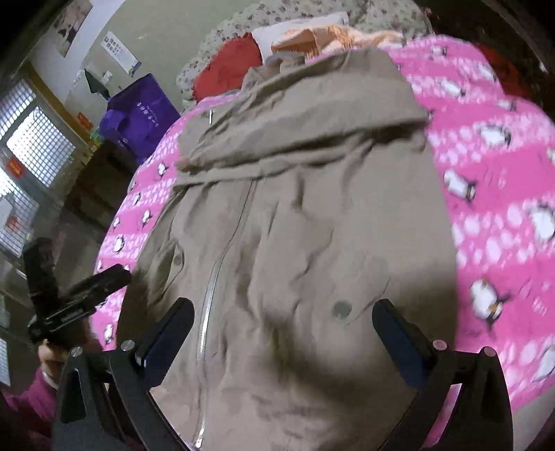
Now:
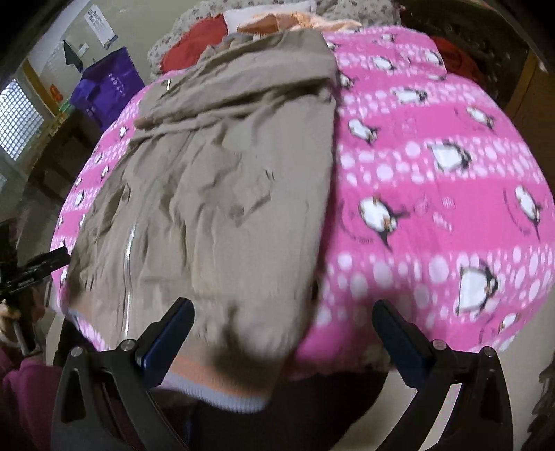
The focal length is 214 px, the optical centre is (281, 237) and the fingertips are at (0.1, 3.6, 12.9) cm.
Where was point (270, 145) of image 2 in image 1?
[370, 213]
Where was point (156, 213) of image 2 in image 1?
[234, 309]
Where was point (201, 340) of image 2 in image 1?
out of view
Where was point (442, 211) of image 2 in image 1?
[541, 294]
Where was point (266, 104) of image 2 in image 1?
[351, 151]
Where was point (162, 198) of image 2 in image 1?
[237, 287]
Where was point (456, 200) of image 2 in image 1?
[552, 281]
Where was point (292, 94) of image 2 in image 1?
[380, 138]
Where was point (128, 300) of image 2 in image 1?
[205, 399]
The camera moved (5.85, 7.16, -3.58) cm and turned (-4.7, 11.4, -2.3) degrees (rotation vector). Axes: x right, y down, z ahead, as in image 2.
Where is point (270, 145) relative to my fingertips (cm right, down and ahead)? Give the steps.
In image 1: (370, 213)
Lens distortion: too large to triangulate
Depth by eye ≈ 21.9 cm
Right of the camera ≈ -1.2 cm
Down from the camera ≈ -10.1 cm
Offset = (right, down, depth) - fingertips = (-1.2, -10.1, 21.9) - (0.1, 3.6, 12.9) = (-1.3, -13.7, 9.0) cm
Would closing now pinch that exact spot? no
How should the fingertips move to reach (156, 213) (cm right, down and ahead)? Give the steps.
In image 1: (234, 309)
Lens distortion: too large to triangulate
Depth by eye ≈ 20.9 cm
Right of the camera ≈ -13.9 cm
Down from the camera ≈ -2.7 cm
Offset = (right, down, depth) - fingertips = (-13.9, -2.7, 20.9) - (0.1, 3.6, 12.9) = (-14.0, -6.3, 8.0) cm
Would closing now pinch that exact spot? no
